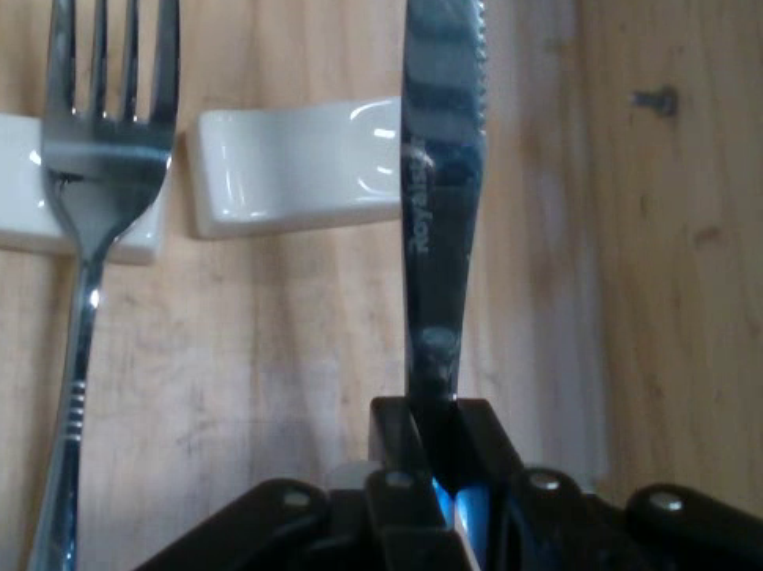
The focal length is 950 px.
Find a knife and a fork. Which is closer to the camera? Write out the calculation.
Knife: at (442, 187), depth ≈ 16.7 cm
Fork: at (106, 156), depth ≈ 24.0 cm
Depths: 16.7 < 24.0
Closer to the camera: knife
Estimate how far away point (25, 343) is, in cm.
25.3
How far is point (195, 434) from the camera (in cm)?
25.5
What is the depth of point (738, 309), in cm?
22.0
